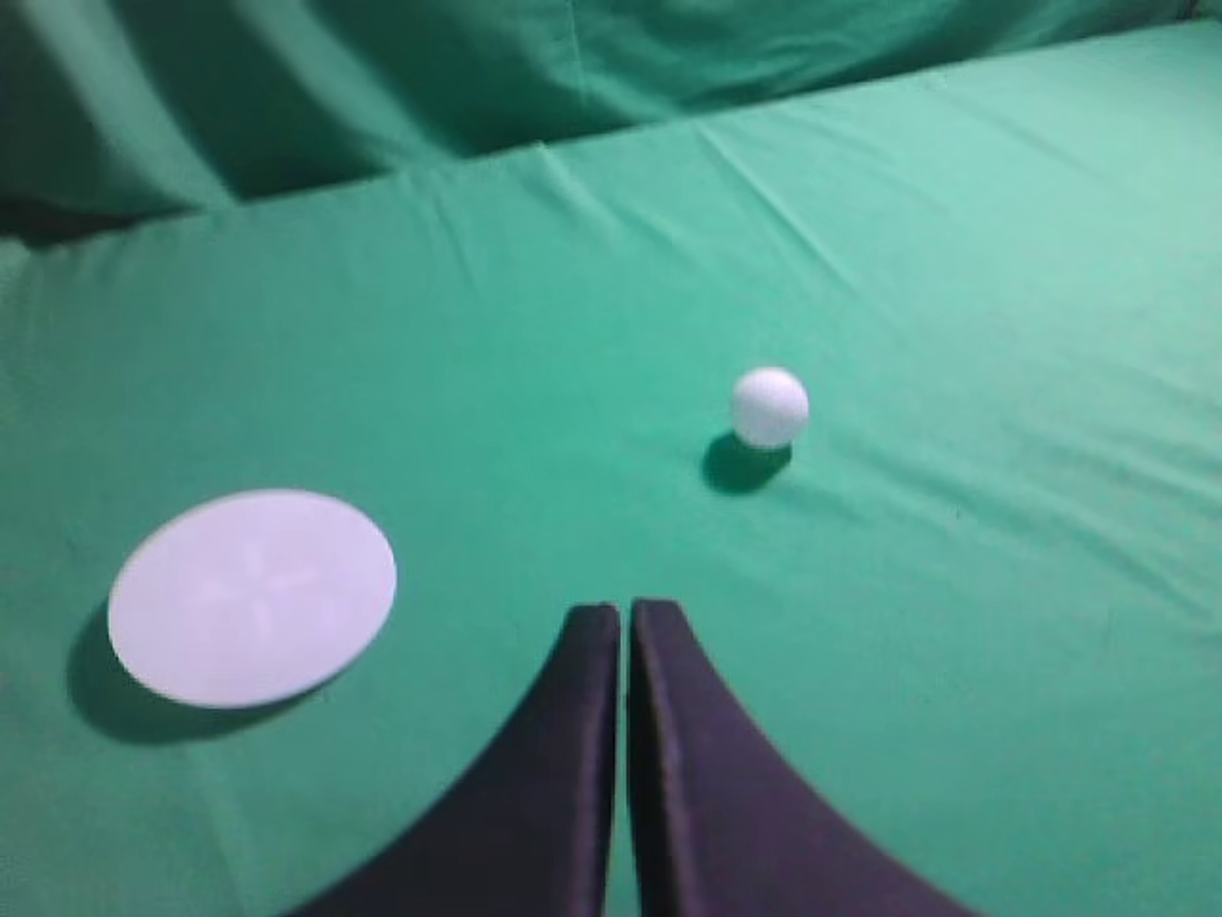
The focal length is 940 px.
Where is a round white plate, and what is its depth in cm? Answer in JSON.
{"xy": [256, 593], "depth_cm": 41.7}
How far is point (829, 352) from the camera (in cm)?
53.9
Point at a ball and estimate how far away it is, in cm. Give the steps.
Position in the image: (770, 396)
Edge pixels: (770, 367), (770, 447)
Apparent size = 447 − 367 = 80 px
Physical size ≈ 3.9 cm
Depth = focal length × physical size / apparent size = 940 × 3.9 / 80 = 45.8 cm
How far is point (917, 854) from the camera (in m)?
0.321
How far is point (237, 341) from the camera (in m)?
0.578
